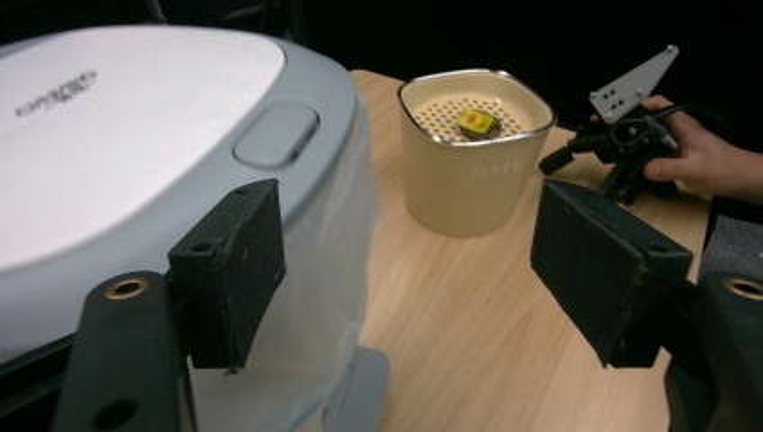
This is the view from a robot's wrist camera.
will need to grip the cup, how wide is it 13 centimetres
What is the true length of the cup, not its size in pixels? 19 centimetres
